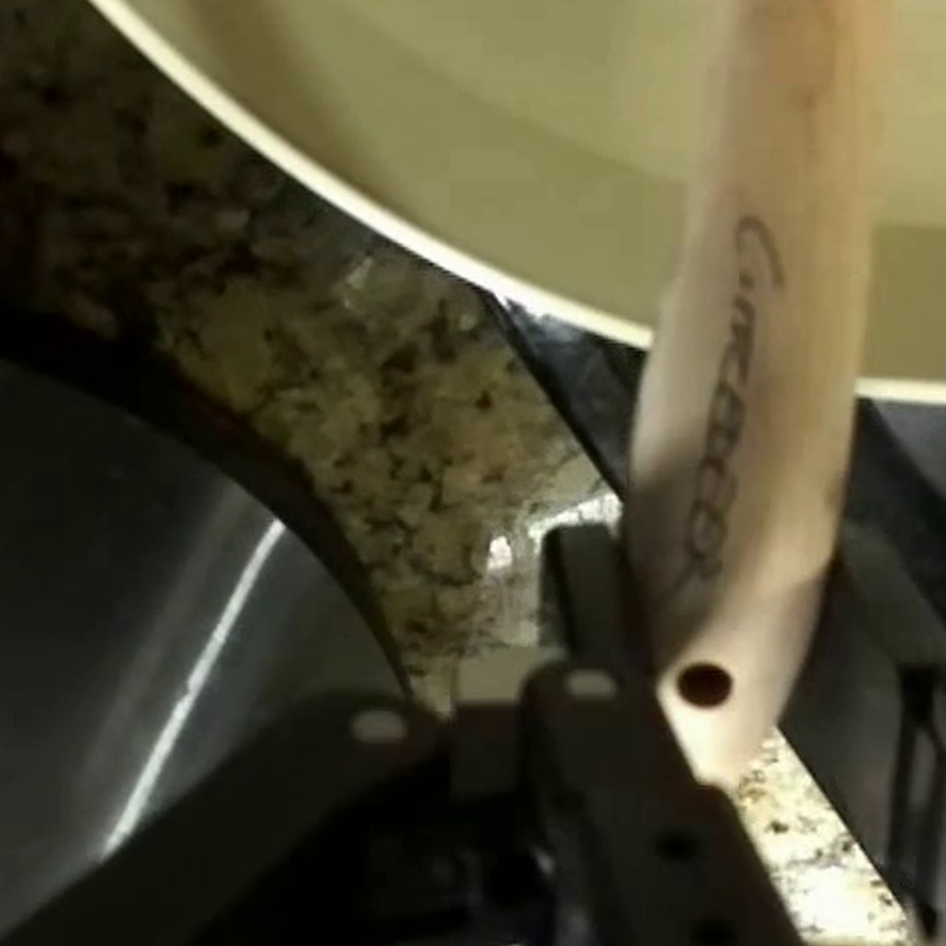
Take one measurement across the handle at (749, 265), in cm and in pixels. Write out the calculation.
True size: about 1.9 cm
Endpoints: (681, 255), (868, 284)
Size in pixels = sqrt((868 - 681)^2 + (284 - 255)^2) = 189 px
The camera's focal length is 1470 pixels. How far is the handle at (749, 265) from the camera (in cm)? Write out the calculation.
Depth = focal length * true size / size in pixels = 1470 * 1.9 / 189 = 14.8 cm
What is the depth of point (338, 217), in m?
0.328
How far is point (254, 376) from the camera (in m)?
0.357
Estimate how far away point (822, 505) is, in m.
0.150
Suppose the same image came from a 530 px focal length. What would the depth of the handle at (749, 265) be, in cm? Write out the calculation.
Depth = focal length * true size / size in pixels = 530 * 1.9 / 189 = 5.3 cm
